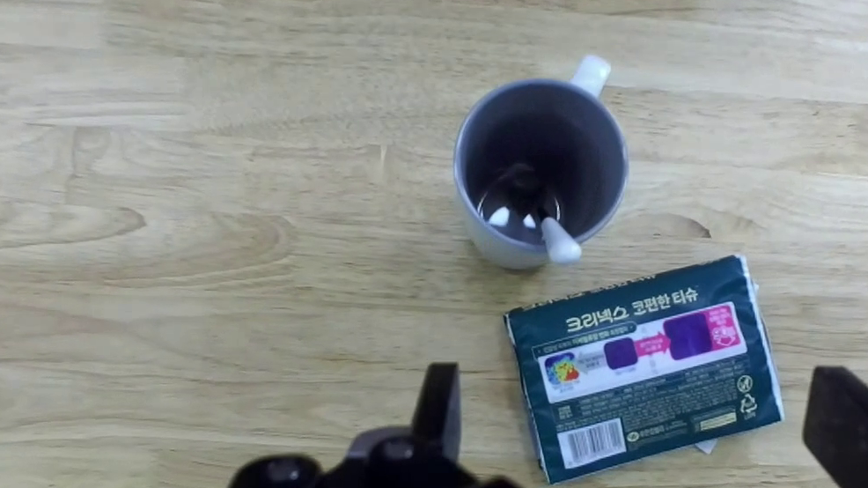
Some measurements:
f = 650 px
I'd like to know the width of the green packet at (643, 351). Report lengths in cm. roughly 10.9 cm
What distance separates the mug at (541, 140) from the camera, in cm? roughly 37.3 cm
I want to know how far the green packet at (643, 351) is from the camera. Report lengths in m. roughly 0.401 m
